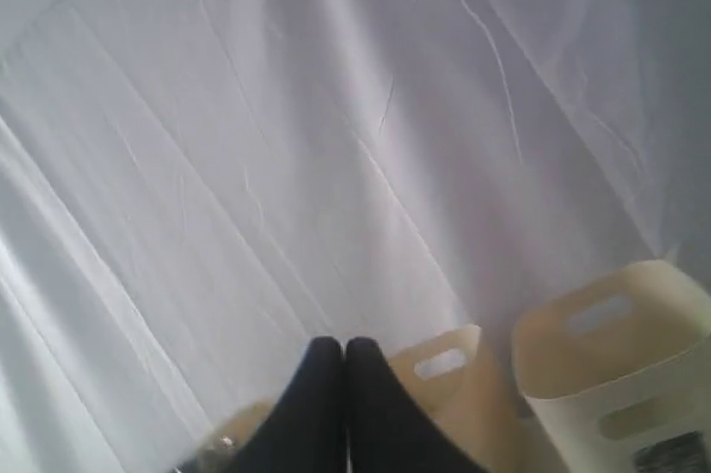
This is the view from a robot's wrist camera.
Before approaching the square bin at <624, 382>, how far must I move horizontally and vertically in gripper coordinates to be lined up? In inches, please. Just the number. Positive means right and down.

(+9.5, +8.5)

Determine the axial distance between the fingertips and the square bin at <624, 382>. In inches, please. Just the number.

11.9

